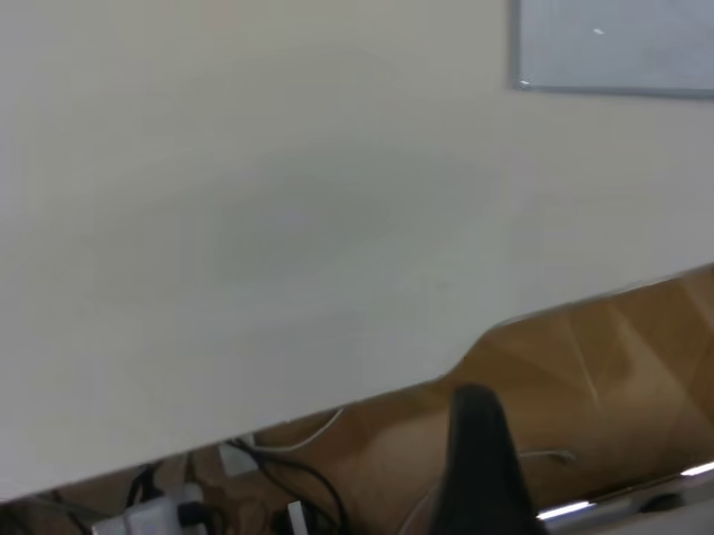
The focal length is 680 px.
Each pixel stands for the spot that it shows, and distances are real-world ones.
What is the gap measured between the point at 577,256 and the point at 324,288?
0.542ft

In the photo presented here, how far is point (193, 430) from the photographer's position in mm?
413

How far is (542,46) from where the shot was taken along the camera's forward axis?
0.483 m

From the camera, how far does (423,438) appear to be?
3.952ft

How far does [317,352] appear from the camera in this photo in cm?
42.6

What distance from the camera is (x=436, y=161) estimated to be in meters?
0.460

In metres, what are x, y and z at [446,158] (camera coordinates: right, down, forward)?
(0.055, -0.079, 0.461)

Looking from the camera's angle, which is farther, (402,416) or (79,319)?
(402,416)

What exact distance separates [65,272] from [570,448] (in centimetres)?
100.4

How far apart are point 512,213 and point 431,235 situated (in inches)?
2.21

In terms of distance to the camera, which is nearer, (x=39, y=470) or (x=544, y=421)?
(x=39, y=470)

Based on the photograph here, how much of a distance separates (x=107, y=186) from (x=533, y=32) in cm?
31.1

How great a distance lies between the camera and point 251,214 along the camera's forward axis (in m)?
0.449

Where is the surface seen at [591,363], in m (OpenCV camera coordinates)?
(0.409, 0.159, 1.237)

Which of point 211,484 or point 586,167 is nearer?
point 586,167

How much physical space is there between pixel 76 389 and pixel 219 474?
812mm

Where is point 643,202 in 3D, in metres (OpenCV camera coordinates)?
(0.184, -0.049, 0.455)

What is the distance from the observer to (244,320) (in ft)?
1.414

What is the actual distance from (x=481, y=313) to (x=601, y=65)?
20.0 cm

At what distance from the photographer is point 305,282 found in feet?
1.436

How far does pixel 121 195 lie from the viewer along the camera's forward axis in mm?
451
